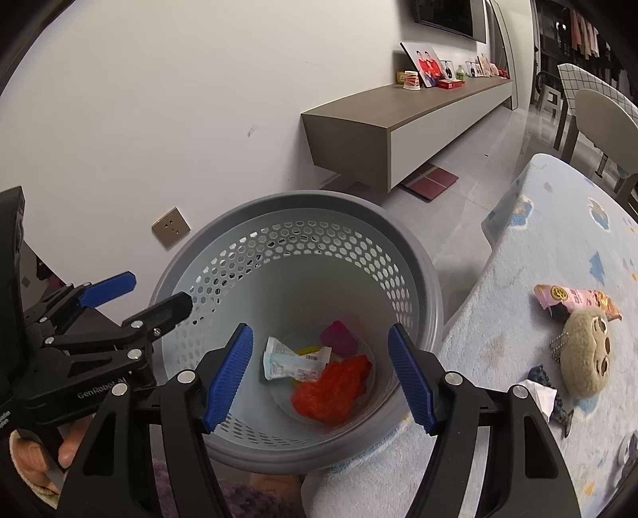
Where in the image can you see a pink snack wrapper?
[574, 301]

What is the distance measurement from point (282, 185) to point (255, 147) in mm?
172

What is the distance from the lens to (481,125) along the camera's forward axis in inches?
52.12

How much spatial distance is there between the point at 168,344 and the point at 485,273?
30.4 cm

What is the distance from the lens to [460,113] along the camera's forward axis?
74.9 cm

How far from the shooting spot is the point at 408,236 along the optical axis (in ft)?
0.637

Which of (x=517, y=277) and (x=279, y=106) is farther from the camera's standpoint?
(x=279, y=106)

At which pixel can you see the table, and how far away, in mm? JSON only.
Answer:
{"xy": [518, 303], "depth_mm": 159}

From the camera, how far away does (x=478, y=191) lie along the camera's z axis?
2.869 feet

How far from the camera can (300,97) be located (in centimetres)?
61.8

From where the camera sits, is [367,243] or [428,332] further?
[367,243]

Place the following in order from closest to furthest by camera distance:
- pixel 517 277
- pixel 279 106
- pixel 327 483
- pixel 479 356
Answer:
pixel 327 483, pixel 479 356, pixel 517 277, pixel 279 106

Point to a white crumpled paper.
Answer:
(540, 395)

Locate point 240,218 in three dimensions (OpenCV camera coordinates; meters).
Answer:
(-0.091, -0.061, 0.264)

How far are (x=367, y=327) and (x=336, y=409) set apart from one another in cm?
12.1

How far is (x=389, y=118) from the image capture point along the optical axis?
53.7cm

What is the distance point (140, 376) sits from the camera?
0.263 feet

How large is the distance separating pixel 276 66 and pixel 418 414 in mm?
785

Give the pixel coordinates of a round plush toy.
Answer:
(585, 359)

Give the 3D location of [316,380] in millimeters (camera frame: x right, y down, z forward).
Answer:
(-7, 160, 338)

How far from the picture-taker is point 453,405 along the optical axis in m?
0.060
